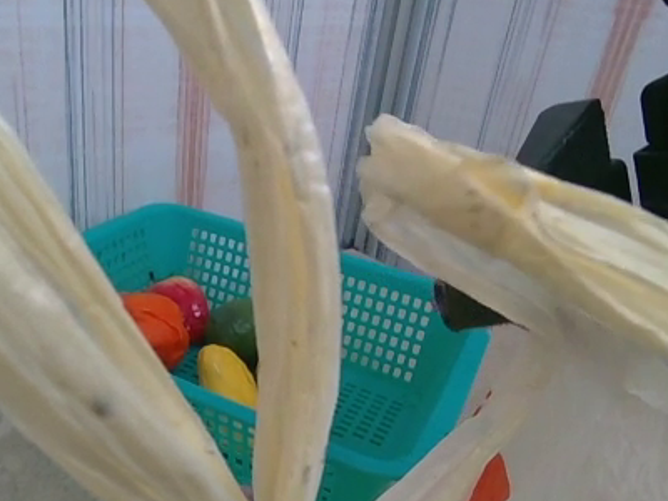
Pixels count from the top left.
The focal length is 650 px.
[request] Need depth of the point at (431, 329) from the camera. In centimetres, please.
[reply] 58.8 cm, roughly.
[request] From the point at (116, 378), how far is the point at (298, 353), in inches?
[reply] About 1.0 in.
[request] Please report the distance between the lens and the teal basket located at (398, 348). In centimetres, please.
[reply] Roughly 60.4 cm from the viewpoint.
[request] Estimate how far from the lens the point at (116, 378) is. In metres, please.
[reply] About 0.067 m from the camera.
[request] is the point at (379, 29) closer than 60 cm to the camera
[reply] No
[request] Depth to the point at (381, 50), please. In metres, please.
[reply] 0.839 m.
